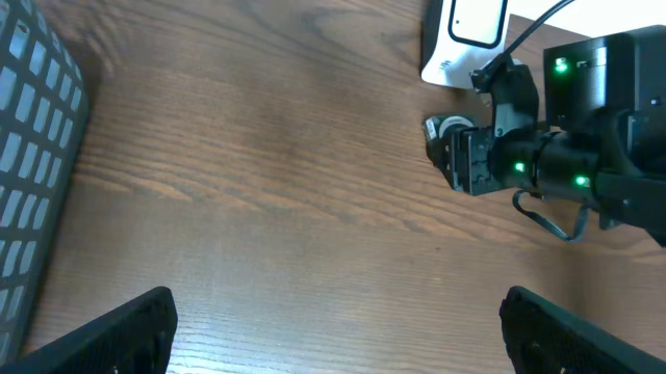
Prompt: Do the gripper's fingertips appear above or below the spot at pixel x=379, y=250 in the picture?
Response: In the picture, the gripper's fingertips are below the spot at pixel x=379, y=250.

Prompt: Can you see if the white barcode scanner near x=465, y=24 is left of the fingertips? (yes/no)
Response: no

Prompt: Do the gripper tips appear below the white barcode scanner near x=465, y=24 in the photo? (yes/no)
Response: Yes.

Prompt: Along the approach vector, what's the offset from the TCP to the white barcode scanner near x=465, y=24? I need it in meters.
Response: 0.375 meters along the approach axis.

